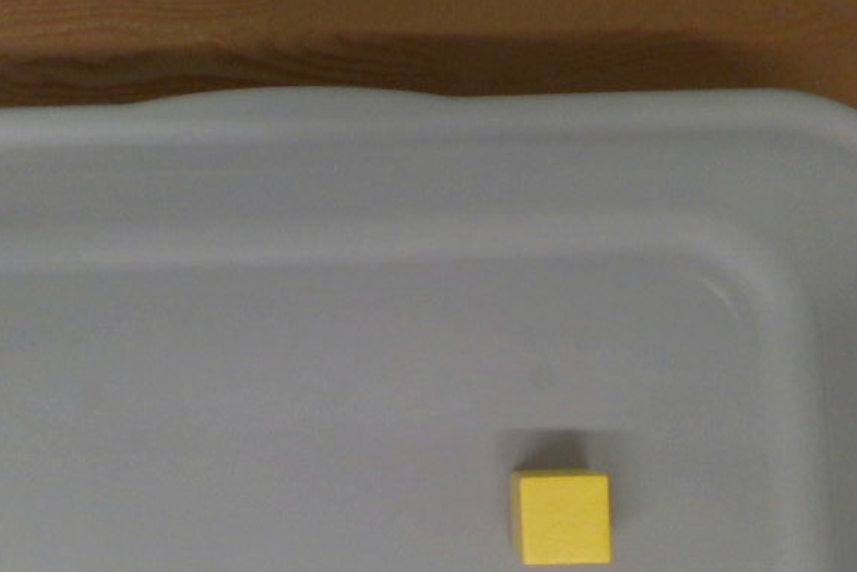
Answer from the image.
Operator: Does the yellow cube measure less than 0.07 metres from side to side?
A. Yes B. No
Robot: A
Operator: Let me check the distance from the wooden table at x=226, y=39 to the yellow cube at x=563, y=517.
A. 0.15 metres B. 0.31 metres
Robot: B
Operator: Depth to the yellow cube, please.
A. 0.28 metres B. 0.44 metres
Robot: B
